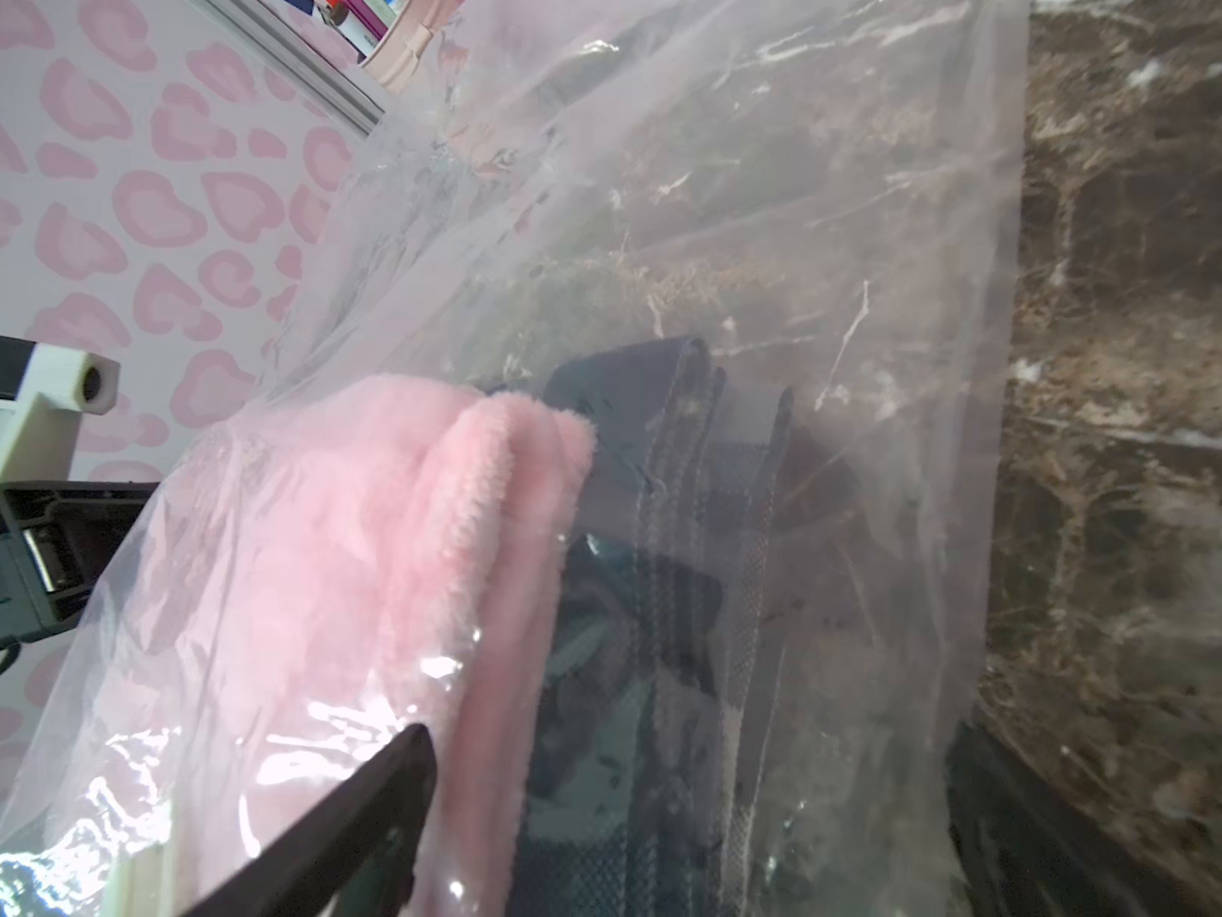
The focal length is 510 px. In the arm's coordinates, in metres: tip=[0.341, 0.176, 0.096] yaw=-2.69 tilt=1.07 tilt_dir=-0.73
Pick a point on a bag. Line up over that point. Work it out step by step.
Bag: pixel (754, 199)
Spot straight below the gripper: (848, 753)
Gap right in the image ≈ -0.012 m
Gap up in the image ≈ 0.236 m
Image right, in the arm's axes = (cos(yaw), sin(yaw)) = (cos(-2.69), sin(-2.69)) = (-0.900, -0.436)
Image up, in the arm's axes = (-sin(yaw), cos(yaw)) = (0.436, -0.900)
Move = gap right × image right + gap up × image up = -0.012 × (-0.900, -0.436) + 0.236 × (0.436, -0.900) = (0.114, -0.207) m
Goal = tip + move = (0.341, 0.176) + (0.114, -0.207) = (0.455, -0.031) m
Distance to move = √(0.114² + (-0.207)²) = 0.236 m
Lined up before moving (within 0.02 m)? 0.236 ≥ 0.02, so no
